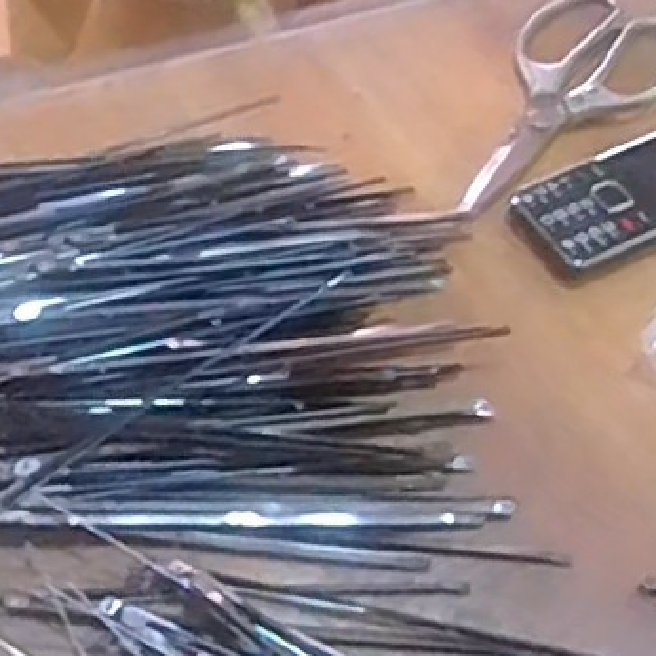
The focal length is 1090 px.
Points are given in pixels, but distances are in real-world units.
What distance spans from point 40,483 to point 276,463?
0.087 metres

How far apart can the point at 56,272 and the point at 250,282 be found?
3.15 inches

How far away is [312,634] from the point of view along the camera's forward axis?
38.9 cm

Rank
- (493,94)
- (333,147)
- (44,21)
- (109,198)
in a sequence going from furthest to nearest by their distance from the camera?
(44,21), (493,94), (333,147), (109,198)

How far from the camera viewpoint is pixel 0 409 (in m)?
0.412

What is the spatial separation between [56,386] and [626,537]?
0.227 meters

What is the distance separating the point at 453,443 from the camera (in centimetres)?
43.9

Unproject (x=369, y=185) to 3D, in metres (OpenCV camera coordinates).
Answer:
(0.020, -0.068, 0.510)

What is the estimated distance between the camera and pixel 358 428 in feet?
1.430

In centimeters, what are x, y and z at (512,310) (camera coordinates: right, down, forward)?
(8.2, -0.8, 48.4)

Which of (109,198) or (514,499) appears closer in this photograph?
(514,499)

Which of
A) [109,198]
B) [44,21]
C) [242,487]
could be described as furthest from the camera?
[44,21]

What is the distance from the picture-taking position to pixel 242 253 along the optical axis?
46.8cm

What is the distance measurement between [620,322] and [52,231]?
0.250 metres

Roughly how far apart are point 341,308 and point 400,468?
77mm

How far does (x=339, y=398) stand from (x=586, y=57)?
25.8cm

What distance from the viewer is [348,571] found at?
0.403m

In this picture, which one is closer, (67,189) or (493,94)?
(67,189)

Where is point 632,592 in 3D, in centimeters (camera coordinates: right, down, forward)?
(11.2, 9.7, 40.9)

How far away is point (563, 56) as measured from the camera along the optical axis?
0.576 meters

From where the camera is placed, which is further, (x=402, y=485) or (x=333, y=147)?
(x=333, y=147)

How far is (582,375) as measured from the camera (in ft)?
1.519

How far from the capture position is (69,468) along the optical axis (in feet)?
1.312
